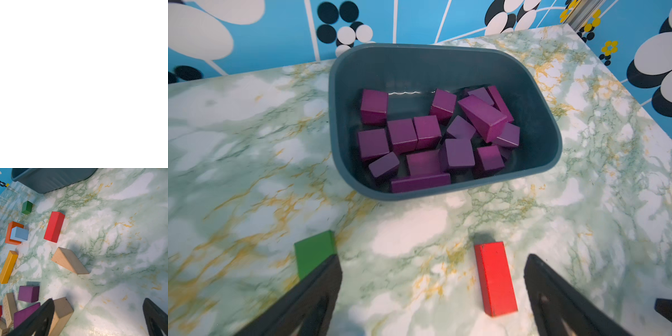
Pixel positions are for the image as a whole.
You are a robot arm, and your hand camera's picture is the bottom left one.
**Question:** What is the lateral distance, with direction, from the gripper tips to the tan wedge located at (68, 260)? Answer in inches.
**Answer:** 1.6 to the left

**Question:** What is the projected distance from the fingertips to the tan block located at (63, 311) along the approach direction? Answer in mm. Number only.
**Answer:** 22

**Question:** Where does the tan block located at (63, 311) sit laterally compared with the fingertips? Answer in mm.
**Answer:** 48 to the left

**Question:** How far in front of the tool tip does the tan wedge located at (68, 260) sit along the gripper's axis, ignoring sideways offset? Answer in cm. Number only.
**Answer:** 5.2

